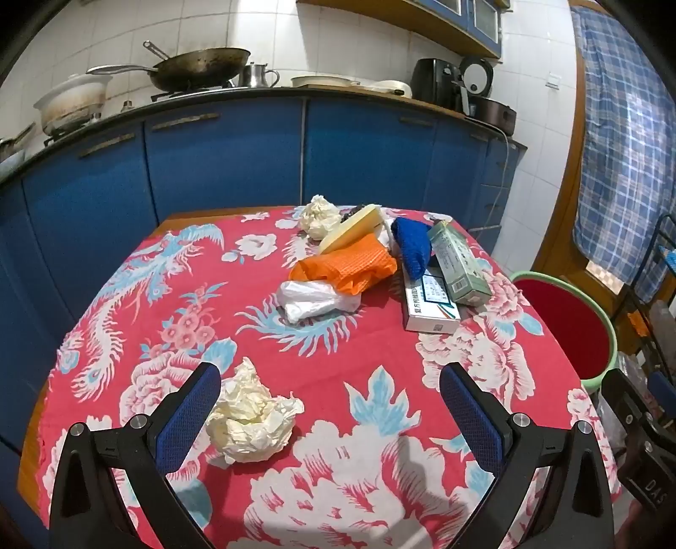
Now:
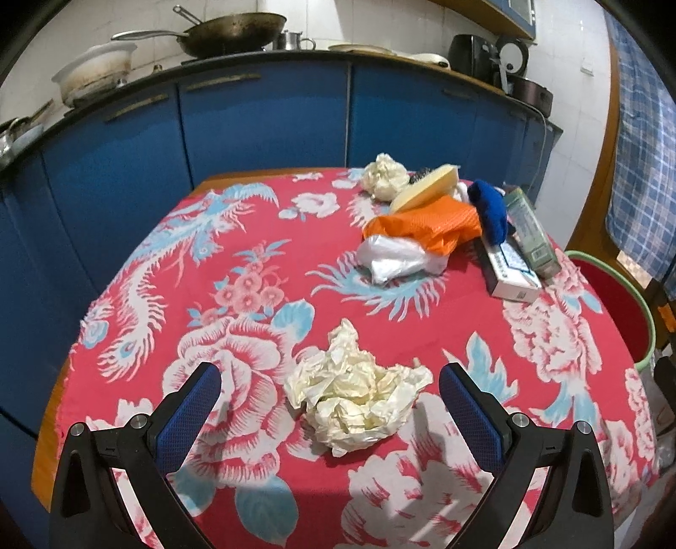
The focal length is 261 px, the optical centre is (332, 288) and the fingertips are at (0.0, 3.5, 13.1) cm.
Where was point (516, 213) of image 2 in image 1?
[439, 246]
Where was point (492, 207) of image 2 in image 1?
[407, 244]
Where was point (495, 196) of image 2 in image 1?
[415, 232]
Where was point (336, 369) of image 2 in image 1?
[229, 397]
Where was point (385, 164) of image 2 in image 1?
[319, 205]
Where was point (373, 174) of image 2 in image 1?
[308, 215]
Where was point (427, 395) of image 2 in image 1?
[322, 422]
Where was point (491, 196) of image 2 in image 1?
[409, 232]
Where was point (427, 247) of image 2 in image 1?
[337, 289]
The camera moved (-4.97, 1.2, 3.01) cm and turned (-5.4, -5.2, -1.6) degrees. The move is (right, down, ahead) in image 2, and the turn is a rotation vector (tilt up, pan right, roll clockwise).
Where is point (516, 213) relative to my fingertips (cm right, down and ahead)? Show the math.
In image 1: (439, 246)
Lens distortion: too large to triangulate
Estimated depth ≈ 20.7 cm
Right of the camera ≈ 18.5 cm
Down from the camera ≈ -7.5 cm
From the fingertips = (right, down, depth) - fingertips = (18.5, -7.5, 20.7) - (0.0, 3.5, 13.1) = (18.5, -11.0, 7.6) cm
Between the fingers? no
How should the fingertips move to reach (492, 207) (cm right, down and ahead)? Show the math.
In image 1: (407, 244)
Lens distortion: too large to triangulate
Estimated depth ≈ 19.2 cm
Right of the camera ≈ 14.3 cm
Down from the camera ≈ -7.2 cm
From the fingertips = (right, down, depth) - fingertips = (14.3, -7.2, 19.2) - (0.0, 3.5, 13.1) = (14.3, -10.7, 6.1) cm
Between the fingers? no
